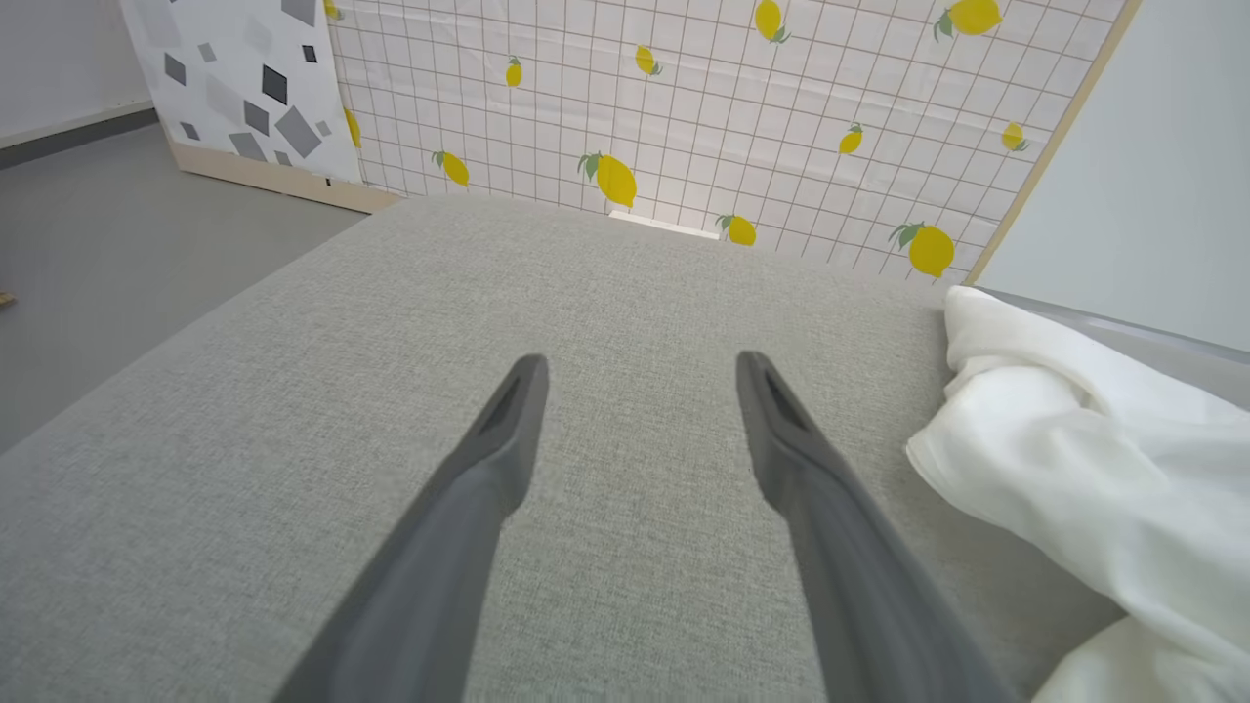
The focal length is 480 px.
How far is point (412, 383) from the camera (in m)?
0.239
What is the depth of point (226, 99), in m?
0.982
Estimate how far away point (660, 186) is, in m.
0.881
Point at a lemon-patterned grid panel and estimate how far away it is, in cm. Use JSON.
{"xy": [683, 99], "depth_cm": 78.8}
